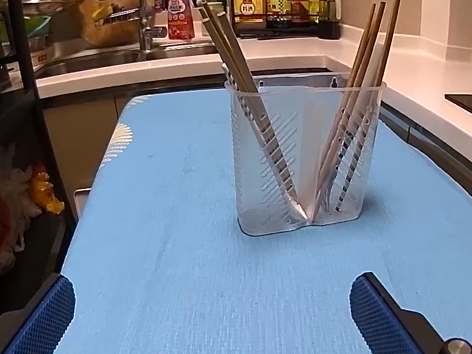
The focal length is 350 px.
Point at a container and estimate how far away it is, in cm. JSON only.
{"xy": [302, 104], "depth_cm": 29.8}
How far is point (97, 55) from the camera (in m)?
1.246
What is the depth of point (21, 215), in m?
0.866
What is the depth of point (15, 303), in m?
0.653
